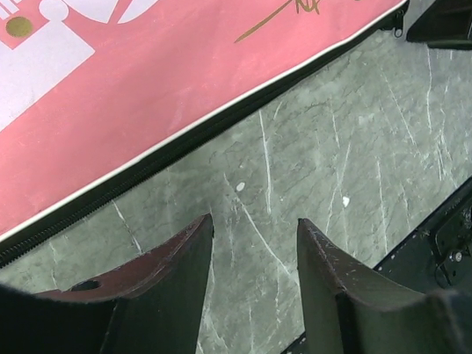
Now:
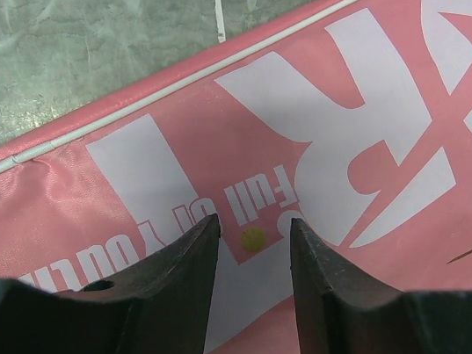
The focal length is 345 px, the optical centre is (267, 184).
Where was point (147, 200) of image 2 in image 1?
out of view
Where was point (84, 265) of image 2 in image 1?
out of view
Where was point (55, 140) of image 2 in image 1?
out of view
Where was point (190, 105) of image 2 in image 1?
out of view
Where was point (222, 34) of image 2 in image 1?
out of view
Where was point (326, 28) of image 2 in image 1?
out of view
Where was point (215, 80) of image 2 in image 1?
out of view
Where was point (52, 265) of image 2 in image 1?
out of view
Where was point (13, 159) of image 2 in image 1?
out of view
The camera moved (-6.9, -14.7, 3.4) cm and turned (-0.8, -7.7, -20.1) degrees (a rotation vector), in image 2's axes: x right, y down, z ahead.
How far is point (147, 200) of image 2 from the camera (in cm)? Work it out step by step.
Same point in image 1: out of view, so can't triangulate
Estimated depth ≈ 15.8 cm
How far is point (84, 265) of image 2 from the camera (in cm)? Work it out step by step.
Same point in image 1: out of view, so can't triangulate
Estimated depth ≈ 15.1 cm
